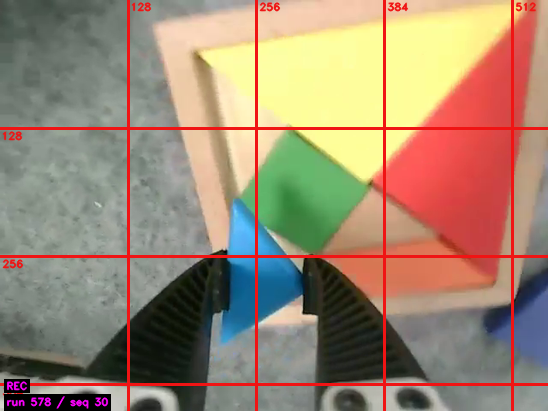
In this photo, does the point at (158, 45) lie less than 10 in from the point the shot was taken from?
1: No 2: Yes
2: Yes
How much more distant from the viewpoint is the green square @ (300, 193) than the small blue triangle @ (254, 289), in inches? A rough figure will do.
1 in
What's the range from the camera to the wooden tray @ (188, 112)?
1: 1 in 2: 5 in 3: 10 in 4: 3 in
2: 5 in
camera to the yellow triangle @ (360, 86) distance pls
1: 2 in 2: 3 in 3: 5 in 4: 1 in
3: 5 in
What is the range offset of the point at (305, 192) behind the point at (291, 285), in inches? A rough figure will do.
1 in
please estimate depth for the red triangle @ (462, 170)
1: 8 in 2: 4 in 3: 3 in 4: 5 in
4: 5 in
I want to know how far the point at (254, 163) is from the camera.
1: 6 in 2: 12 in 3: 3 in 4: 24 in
1: 6 in
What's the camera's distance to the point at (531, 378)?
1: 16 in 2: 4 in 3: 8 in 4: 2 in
3: 8 in
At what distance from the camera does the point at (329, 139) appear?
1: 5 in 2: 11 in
1: 5 in
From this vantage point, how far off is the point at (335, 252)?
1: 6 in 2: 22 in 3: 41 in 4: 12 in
1: 6 in
